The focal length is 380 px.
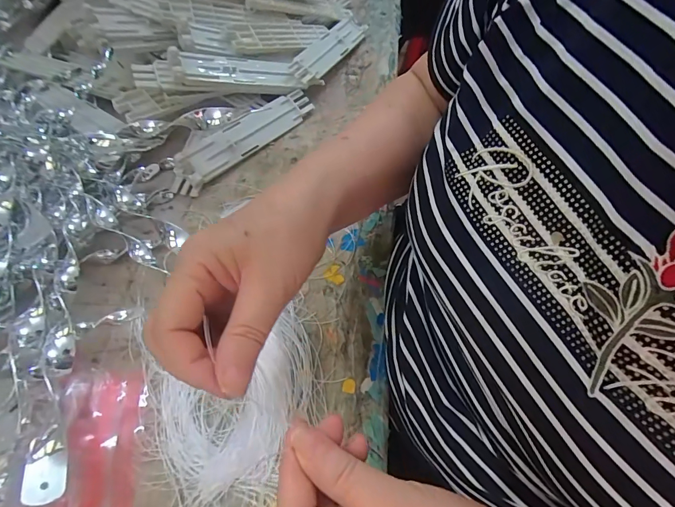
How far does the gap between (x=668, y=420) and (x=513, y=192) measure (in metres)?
0.11

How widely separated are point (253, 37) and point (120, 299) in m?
0.34

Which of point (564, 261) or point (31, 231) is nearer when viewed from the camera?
point (564, 261)

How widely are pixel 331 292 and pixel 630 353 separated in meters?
0.23

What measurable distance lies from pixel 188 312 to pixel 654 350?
19.6 centimetres

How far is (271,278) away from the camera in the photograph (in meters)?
0.19

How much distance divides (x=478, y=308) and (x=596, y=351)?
0.06 metres

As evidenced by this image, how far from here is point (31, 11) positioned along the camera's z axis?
533 mm

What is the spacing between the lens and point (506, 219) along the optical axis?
19.3cm

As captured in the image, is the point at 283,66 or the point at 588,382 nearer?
the point at 588,382

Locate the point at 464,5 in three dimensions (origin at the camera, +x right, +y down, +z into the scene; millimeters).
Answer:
(80, -155, 235)

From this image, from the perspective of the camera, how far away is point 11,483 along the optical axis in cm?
25.8

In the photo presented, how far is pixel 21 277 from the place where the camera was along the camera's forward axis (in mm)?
319

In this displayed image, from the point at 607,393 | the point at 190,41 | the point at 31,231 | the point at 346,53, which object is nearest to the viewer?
the point at 607,393

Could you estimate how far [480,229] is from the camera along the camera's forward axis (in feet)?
0.66

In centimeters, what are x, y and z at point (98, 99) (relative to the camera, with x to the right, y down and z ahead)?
(-29.0, -18.7, 45.7)

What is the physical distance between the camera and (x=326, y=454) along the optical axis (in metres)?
0.17

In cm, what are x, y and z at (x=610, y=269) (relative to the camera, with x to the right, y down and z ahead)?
(11.4, 0.7, 15.7)

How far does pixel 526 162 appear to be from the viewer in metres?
0.19

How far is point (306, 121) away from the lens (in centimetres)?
46.6

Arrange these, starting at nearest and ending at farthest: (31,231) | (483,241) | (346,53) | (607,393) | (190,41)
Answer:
(607,393) → (483,241) → (31,231) → (190,41) → (346,53)

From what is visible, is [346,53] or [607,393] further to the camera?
[346,53]

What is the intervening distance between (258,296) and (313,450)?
7.6cm
